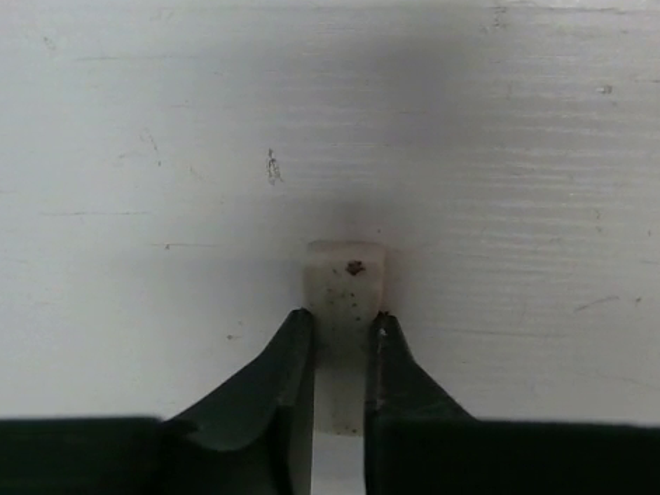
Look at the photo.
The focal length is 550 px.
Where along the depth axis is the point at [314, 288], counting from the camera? About 14.2 cm
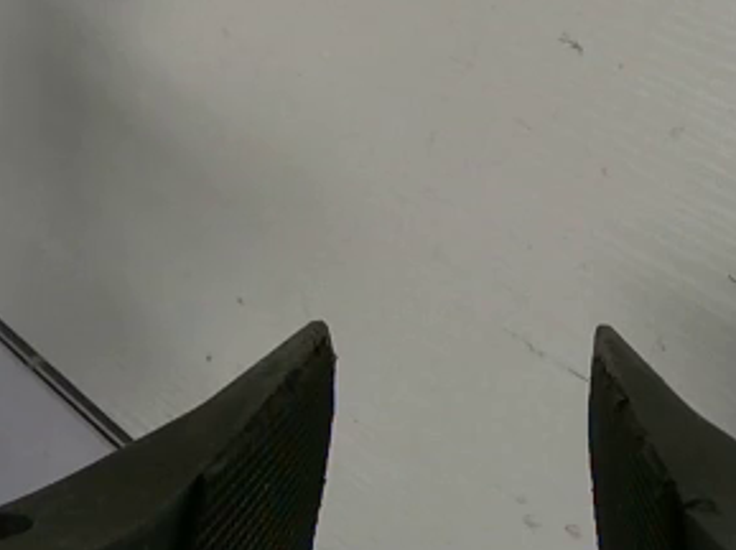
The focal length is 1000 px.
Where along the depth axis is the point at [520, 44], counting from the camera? About 28.5 cm
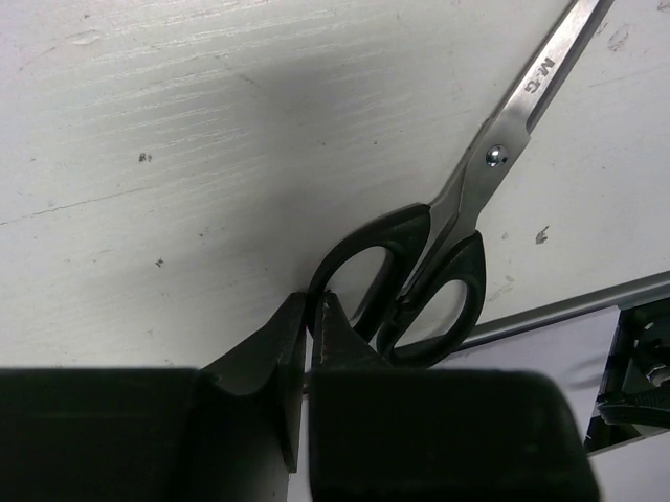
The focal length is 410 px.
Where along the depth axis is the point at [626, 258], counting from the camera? About 16.8 cm
